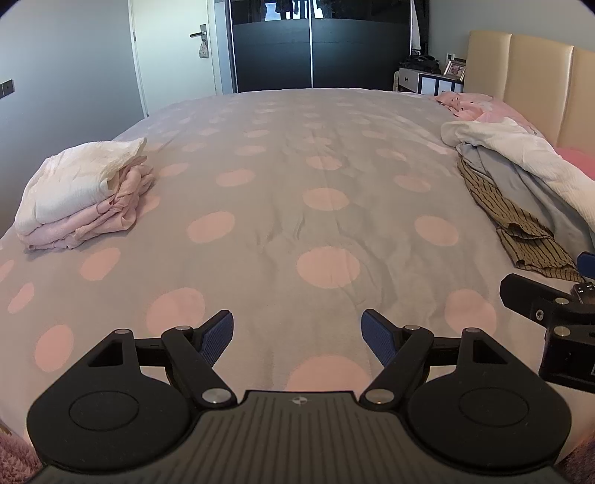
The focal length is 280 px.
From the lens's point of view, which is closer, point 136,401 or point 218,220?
point 136,401

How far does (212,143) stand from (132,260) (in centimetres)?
46.4

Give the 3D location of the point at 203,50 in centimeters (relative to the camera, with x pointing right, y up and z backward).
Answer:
(-84.7, 174.2, -188.5)

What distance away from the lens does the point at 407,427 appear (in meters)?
0.049

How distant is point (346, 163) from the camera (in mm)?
556

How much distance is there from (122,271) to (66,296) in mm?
102

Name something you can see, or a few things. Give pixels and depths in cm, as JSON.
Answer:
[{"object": "dotted bedspread", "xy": [282, 193], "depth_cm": 45.7}]

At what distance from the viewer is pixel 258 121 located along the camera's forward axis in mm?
840

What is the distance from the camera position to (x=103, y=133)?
169.0 cm

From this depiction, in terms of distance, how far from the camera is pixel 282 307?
0.282 meters

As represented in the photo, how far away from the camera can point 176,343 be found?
0.085m

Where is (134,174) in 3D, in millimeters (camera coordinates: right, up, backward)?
(-295, 133, -421)

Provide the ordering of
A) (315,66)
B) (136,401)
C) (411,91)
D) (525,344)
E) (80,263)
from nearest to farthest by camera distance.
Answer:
(136,401), (525,344), (80,263), (411,91), (315,66)

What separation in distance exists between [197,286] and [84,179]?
27.7 centimetres

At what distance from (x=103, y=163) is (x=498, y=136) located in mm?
792

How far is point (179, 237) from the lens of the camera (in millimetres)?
375

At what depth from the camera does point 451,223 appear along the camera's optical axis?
1.274 ft

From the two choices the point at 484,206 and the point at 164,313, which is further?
the point at 484,206
